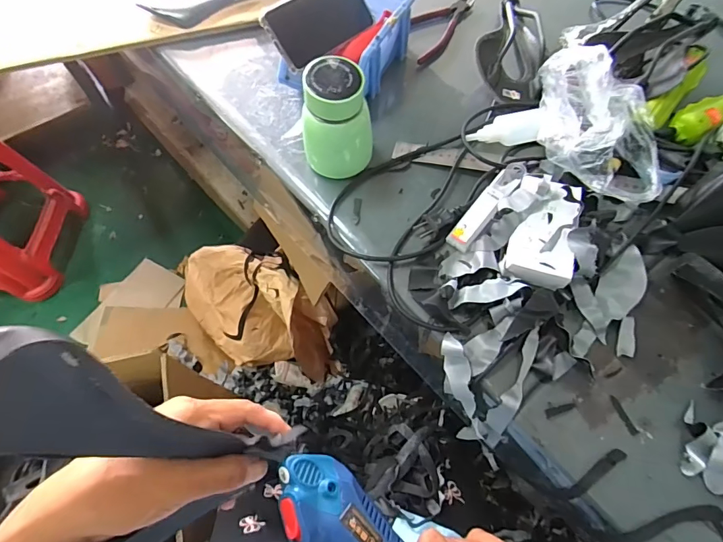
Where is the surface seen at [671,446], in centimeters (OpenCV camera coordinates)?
(29.0, 16.4, 39.5)

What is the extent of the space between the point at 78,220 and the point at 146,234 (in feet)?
0.827

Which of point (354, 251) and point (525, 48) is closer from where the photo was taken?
point (354, 251)

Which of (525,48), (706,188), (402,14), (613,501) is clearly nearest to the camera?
(613,501)

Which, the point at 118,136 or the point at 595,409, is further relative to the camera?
the point at 118,136

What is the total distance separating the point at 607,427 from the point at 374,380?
687 mm

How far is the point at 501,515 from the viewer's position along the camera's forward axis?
3.102 ft

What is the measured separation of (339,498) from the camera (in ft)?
0.855

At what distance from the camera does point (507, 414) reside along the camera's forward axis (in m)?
0.411

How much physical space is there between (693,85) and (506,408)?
48.7cm

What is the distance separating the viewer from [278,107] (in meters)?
0.580

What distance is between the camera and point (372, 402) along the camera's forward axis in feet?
3.340

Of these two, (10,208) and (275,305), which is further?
(10,208)

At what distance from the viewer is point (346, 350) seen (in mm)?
1070

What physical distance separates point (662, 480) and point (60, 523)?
18.25 inches

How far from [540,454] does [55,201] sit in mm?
1554

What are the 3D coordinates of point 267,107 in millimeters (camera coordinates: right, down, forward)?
(-128, -225, 581)

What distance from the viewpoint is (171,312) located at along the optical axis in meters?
1.341

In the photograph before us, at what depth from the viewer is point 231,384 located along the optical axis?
47.80 inches

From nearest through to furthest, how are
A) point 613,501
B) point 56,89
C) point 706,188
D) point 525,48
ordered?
point 613,501 → point 706,188 → point 525,48 → point 56,89

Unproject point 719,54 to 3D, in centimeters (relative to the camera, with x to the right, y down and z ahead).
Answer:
(53.5, -32.4, 63.4)

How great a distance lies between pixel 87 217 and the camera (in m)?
1.524

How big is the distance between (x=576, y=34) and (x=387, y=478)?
667mm
